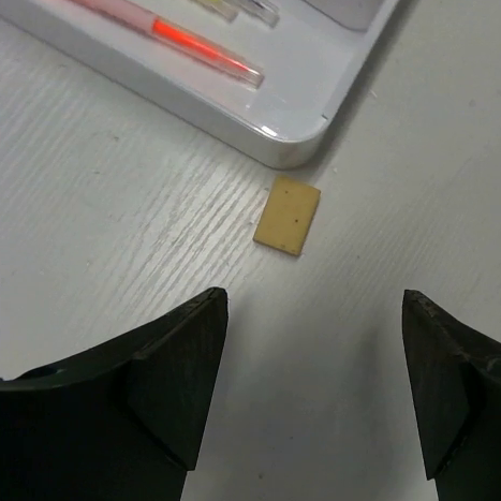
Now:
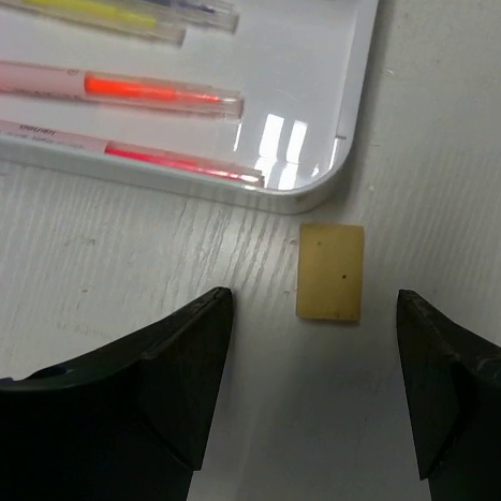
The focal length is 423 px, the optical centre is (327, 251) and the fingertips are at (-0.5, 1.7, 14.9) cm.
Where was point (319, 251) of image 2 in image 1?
[284, 197]
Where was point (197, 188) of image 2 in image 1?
[211, 122]
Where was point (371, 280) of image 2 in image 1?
[316, 231]
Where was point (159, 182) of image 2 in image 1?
[184, 109]
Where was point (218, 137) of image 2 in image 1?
[237, 95]
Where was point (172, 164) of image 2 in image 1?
[201, 95]
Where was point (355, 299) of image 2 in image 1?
[300, 240]
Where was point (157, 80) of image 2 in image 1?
[206, 40]
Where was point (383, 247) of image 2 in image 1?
[331, 212]
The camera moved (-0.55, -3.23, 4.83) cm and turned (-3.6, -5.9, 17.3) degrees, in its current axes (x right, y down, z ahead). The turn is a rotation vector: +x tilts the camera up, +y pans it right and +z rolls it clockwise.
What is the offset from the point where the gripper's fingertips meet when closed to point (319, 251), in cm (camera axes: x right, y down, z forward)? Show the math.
Match in image 1: (284, 197)
Lens distortion: small
Without the rotation = (284, 197) rotated by (3.6, 5.9, -17.3) degrees = (309, 179)
Disparity in y = 179 − 251 = -72 px
Pixels from centre = 179 − 251 = -72 px
Depth = (focal length × move down − pixels from centre × move ahead) ÷ disparity = (423 × (-3.23) − (-72) × 4.83) ÷ (-72) = (-1366.29 − (-347.76)) ÷ (-72) = -1018.53 ÷ (-72) = 14.1 cm
Right of the camera = (x − centre x) × depth ÷ focal length = (319 − 327) × 14.1 ÷ 423 = -0.3 cm
Down from the camera = (y − centre y) × depth ÷ focal length = (251 − 251) × 14.1 ÷ 423 = 0.0 cm
From the fingertips = (right, down, depth) − fingertips = (-0.3, 0.0, 14.1) − (-0.5, 1.7, 14.9) = (0.2, -1.7, -0.8) cm
Between the fingers? maybe
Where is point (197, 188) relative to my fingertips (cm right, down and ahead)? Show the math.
Match in image 1: (211, 122)
Lens distortion: small
Without the rotation = (211, 122) rotated by (3.6, 5.9, -17.3) degrees = (218, 131)
Disparity in y = 131 − 188 = -57 px
Pixels from centre = 131 − 251 = -120 px
Depth = (focal length × move down − pixels from centre × move ahead) ÷ disparity = (423 × (-3.23) − (-120) × 4.83) ÷ (-57) = (-1366.29 − (-579.6)) ÷ (-57) = -786.69 ÷ (-57) = 13.8 cm
Right of the camera = (x − centre x) × depth ÷ focal length = (197 − 327) × 13.8 ÷ 423 = -4.2 cm
Down from the camera = (y − centre y) × depth ÷ focal length = (188 − 251) × 13.8 ÷ 423 = -2.1 cm
From the fingertips = (right, down, depth) − fingertips = (-4.2, -2.1, 13.8) − (-0.5, 1.7, 14.9) = (-3.7, -3.8, -1.1) cm
Between the fingers? no
